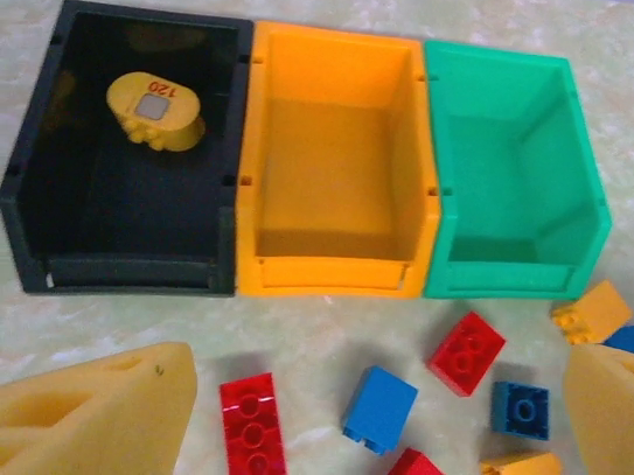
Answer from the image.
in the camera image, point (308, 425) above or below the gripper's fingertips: below
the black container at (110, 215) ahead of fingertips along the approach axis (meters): 0.198
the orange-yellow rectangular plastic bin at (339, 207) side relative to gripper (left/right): left
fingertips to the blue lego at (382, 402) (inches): 8.1
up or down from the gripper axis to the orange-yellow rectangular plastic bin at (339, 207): down
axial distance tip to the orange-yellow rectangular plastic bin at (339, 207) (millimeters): 235
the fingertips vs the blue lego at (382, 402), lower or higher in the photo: higher
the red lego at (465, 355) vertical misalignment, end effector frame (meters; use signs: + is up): -0.173
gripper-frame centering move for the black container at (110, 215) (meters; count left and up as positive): [0.189, -0.095]
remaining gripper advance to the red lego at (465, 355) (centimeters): 15.0
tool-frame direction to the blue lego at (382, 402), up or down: down
